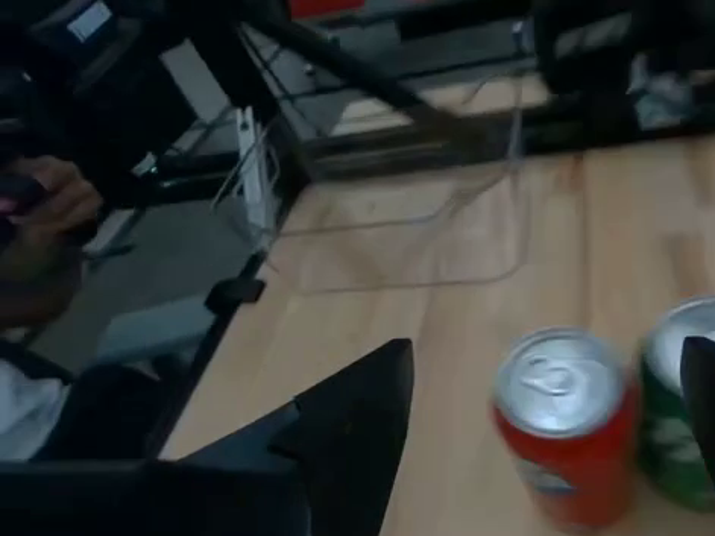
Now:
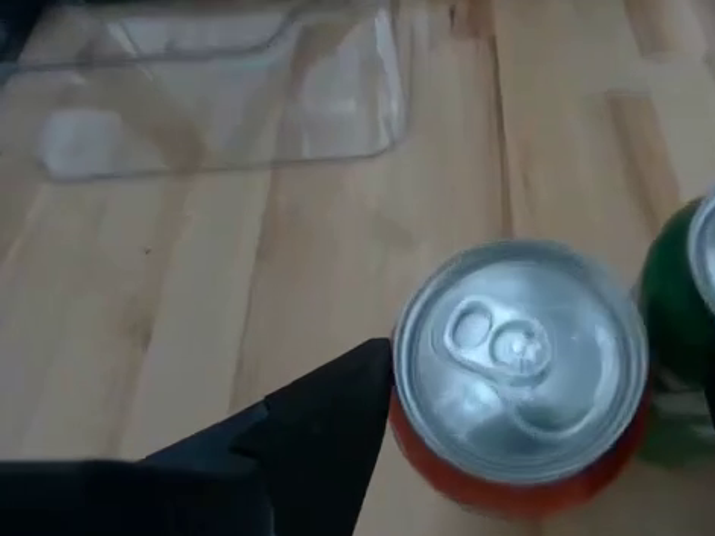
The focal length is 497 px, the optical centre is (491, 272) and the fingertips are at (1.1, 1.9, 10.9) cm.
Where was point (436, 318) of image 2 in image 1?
[520, 365]
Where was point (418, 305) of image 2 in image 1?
[509, 359]
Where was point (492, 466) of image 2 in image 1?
[544, 432]
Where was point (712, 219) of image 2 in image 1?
[672, 318]
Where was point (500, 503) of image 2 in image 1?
[548, 454]
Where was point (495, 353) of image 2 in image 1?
[547, 381]
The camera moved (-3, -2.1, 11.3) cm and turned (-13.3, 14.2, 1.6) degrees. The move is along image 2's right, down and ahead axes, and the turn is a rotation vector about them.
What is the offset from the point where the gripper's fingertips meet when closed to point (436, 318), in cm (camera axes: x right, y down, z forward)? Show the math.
In image 1: (520, 365)
Lens distortion: small
Without the rotation = (520, 365) rotated by (13.3, -14.2, -1.6) degrees = (397, 249)
Shift in y = 249 − 318 = -69 px
Pixels from centre = 249 − 272 = -23 px
Depth = (focal length × move down − pixels from centre × move ahead) ÷ shift = (497 × (-2.1) − (-23) × 11.3) ÷ (-69) = (-1043.7 − (-259.9)) ÷ (-69) = -783.8 ÷ (-69) = 11.4 cm
Right of the camera = (x − centre x) × depth ÷ focal length = (436 − 491) × 11.4 ÷ 497 = -1.3 cm
Down from the camera = (y − centre y) × depth ÷ focal length = (318 − 272) × 11.4 ÷ 497 = 1.1 cm
Offset = (right, down, depth) − fingertips = (-1.3, 1.1, 11.4) − (1.1, 1.9, 10.9) = (-2.4, -0.8, 0.5) cm
Between the fingers? maybe
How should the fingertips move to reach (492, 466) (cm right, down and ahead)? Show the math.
In image 1: (544, 432)
Lens distortion: small
Without the rotation = (544, 432) rotated by (13.3, -14.2, -1.6) degrees = (423, 312)
Shift in y = 312 − 466 = -154 px
Pixels from centre = 312 − 272 = 40 px
Depth = (focal length × move down − pixels from centre × move ahead) ÷ shift = (497 × (-2.1) − 40 × 11.3) ÷ (-154) = (-1043.7 − 452) ÷ (-154) = -1495.7 ÷ (-154) = 9.7 cm
Right of the camera = (x − centre x) × depth ÷ focal length = (492 − 491) × 9.7 ÷ 497 = 0.0 cm
Down from the camera = (y − centre y) × depth ÷ focal length = (466 − 272) × 9.7 ÷ 497 = 3.8 cm
Offset = (right, down, depth) − fingertips = (0.0, 3.8, 9.7) − (1.1, 1.9, 10.9) = (-1.1, 1.9, -1.2) cm
Between the fingers? maybe
